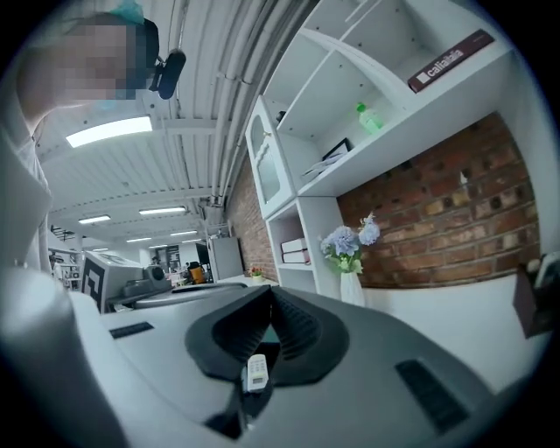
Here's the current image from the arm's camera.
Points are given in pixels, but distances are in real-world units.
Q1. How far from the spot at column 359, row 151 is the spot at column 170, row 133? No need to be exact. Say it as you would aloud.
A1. Two hundred five centimetres.

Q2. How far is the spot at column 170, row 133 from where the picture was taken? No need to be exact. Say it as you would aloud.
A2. One hundred twenty-four centimetres.

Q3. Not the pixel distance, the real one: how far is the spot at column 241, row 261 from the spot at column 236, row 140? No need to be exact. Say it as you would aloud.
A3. Two hundred twelve centimetres.

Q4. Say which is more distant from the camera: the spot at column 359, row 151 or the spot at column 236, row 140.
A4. The spot at column 236, row 140.

